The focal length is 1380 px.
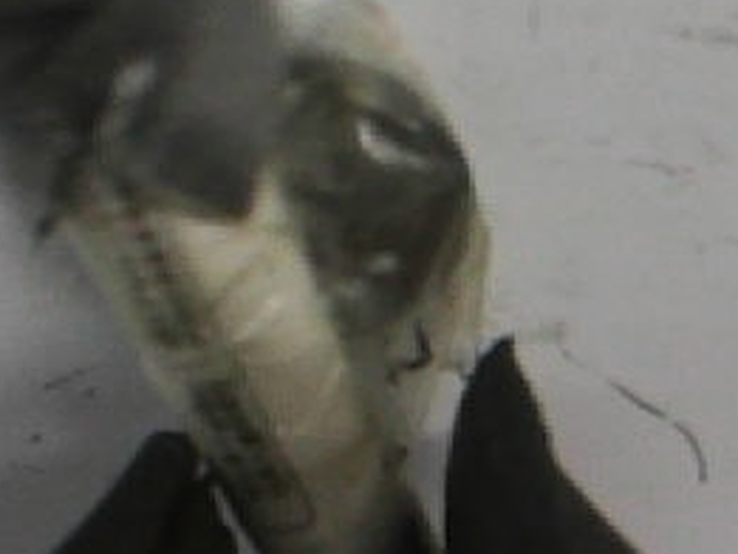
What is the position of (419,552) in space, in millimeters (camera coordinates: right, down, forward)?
(4, 23, 117)

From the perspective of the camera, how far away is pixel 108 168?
9.5 centimetres

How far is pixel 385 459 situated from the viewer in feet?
0.369

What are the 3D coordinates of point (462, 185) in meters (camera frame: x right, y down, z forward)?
(0.008, -0.008, 0.114)

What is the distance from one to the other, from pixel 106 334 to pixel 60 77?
0.160 feet

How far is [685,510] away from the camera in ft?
0.468

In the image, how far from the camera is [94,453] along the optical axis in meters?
0.146

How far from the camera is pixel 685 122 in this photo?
4.74 inches

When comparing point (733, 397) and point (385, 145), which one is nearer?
point (385, 145)

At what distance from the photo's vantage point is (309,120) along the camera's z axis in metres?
0.106

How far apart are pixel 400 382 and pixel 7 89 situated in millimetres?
40

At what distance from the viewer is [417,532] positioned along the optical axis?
117 mm

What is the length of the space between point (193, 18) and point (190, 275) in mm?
18

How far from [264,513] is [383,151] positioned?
3.0 centimetres

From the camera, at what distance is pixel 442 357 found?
0.120 m

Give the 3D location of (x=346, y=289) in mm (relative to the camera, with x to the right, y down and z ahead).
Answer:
(-2, 1, 108)

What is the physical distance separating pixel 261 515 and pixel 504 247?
3.5 cm

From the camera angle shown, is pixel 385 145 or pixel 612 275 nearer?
pixel 385 145

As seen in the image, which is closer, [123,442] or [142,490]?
[142,490]

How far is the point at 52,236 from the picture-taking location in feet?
0.436
